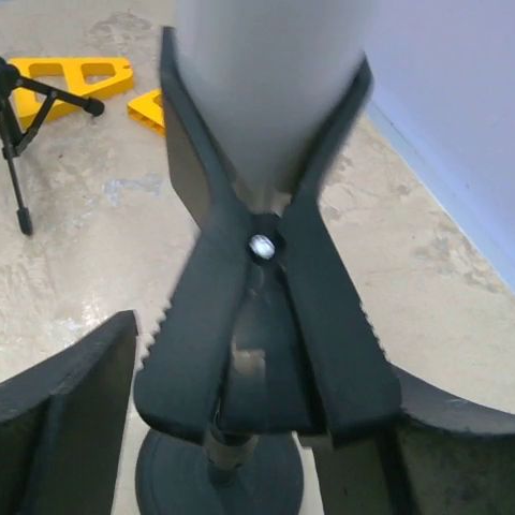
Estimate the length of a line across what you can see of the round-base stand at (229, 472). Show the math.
Physical span ≈ 10.9 cm
Endpoints: (135, 472), (302, 472)
Apparent span = 302 - 135 = 167 px
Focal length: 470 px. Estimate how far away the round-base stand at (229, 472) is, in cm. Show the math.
Distance = focal length * physical span / apparent span = 470 * 10.9 / 167 = 30.7 cm
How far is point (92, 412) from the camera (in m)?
0.099
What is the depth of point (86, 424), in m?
0.095
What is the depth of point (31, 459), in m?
0.068
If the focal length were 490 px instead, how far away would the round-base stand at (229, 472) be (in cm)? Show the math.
Distance = focal length * physical span / apparent span = 490 * 10.9 / 167 = 32.0 cm
